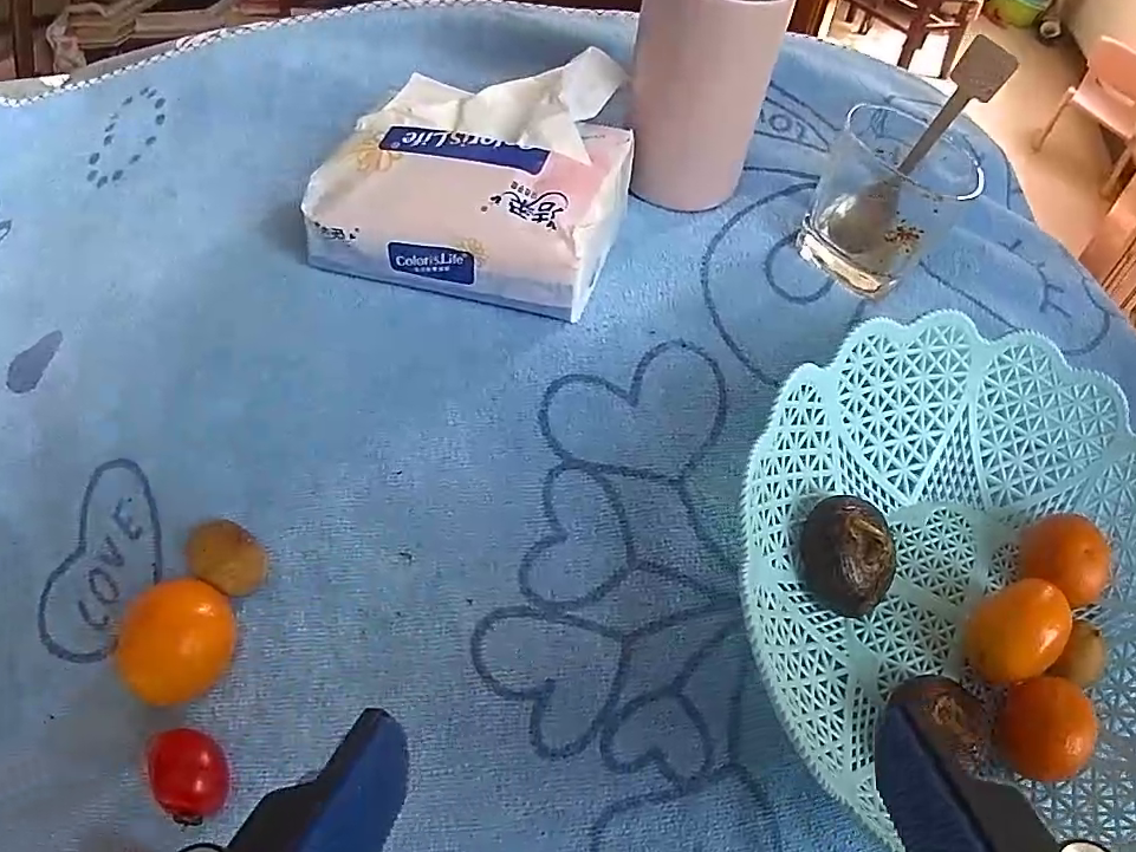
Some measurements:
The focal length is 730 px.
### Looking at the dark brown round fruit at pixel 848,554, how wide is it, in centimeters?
3.3 centimetres

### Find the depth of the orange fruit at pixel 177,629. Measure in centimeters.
19.2 centimetres

